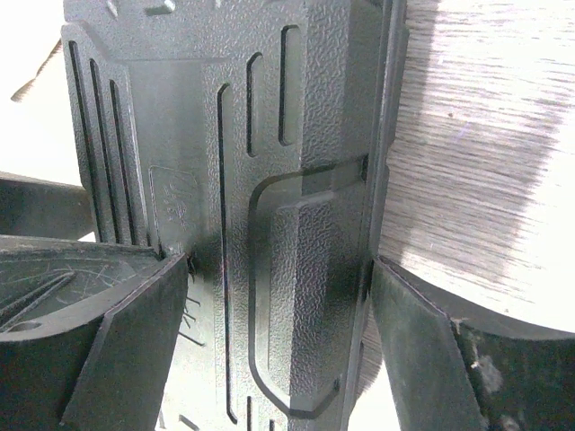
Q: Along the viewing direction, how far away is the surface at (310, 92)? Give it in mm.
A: 94 mm or so.
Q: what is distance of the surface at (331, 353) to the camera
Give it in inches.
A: Depth: 4.9 in.
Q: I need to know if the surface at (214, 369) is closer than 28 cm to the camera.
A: yes
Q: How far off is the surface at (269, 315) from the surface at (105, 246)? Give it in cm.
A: They're about 7.7 cm apart.
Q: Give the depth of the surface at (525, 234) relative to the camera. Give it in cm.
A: Around 13.0 cm.
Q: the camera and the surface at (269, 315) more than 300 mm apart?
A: no
